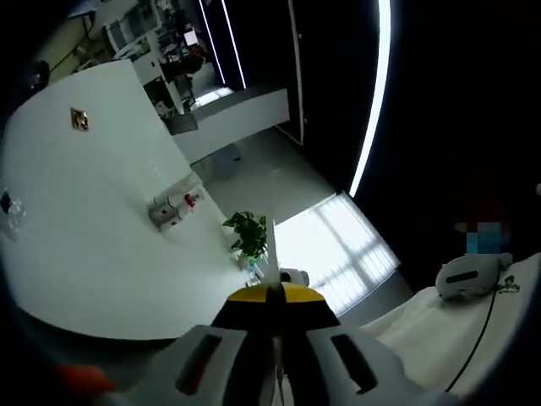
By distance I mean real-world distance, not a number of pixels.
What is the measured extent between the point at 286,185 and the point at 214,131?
5.374 feet

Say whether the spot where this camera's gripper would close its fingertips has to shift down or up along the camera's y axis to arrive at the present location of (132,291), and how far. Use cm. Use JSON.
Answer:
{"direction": "down", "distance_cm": 11.3}

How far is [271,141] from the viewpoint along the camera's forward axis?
395.9cm

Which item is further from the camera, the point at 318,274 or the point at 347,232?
the point at 347,232

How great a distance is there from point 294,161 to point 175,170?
2978mm

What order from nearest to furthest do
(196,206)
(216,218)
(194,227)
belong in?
(194,227), (196,206), (216,218)

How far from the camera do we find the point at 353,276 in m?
2.33

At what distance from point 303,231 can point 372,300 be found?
1.58m

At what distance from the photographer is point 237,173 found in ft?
11.52

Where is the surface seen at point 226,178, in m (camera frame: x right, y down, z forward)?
(-0.946, -0.483, 3.459)

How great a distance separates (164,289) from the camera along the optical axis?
328 millimetres

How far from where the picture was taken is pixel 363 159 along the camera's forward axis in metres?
2.03

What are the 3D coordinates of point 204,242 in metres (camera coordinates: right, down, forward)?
(-0.340, 0.192, 0.815)

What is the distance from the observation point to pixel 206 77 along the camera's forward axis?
14.809 ft

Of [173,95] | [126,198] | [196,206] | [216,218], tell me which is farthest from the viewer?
[173,95]

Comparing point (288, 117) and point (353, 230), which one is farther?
point (288, 117)

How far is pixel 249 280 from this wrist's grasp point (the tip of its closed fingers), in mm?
1364

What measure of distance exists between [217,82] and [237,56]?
1.54m

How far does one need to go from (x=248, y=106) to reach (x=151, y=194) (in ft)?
9.32

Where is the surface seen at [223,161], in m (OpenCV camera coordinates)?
(-1.088, -0.914, 3.713)

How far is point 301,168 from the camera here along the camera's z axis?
3492 mm

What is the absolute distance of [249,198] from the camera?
3202 mm

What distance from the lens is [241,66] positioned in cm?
383.2

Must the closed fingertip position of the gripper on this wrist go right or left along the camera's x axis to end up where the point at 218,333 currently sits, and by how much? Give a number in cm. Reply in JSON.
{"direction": "left", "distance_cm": 1.8}

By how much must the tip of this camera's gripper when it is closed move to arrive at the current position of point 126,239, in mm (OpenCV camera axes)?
(-313, 28, 156)

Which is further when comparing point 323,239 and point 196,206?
point 323,239

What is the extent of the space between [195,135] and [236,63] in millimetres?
3295
